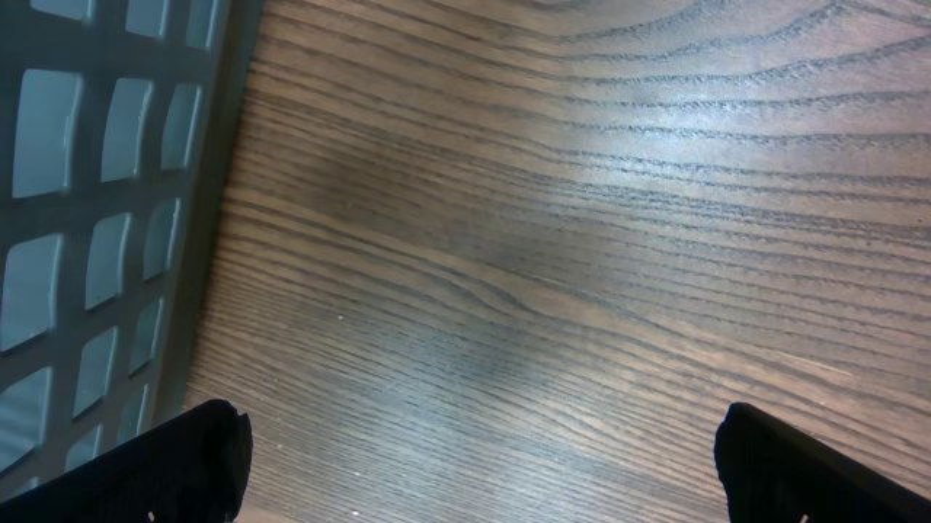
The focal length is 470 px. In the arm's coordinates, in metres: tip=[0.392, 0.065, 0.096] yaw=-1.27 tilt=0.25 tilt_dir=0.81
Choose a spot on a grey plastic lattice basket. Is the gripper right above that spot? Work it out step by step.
Grey plastic lattice basket: pixel (124, 67)
Where the gripper would land: (495, 285)
Offset right in the image ≈ -0.082 m
Offset up in the image ≈ 0.073 m
Image right, in the arm's axes = (cos(yaw), sin(yaw)) = (cos(-1.27), sin(-1.27)) = (0.296, -0.955)
Image up, in the arm's axes = (-sin(yaw), cos(yaw)) = (0.955, 0.296)
Move = offset right × image right + offset up × image up = -0.082 × (0.296, -0.955) + 0.073 × (0.955, 0.296) = (0.045, 0.100) m
Target = tip + move = (0.392, 0.065) + (0.045, 0.100) = (0.437, 0.165) m
Distance to move = √(0.045² + 0.100²) = 0.110 m
Lined up (within 0.02 m)? 0.110 ≥ 0.02, so no
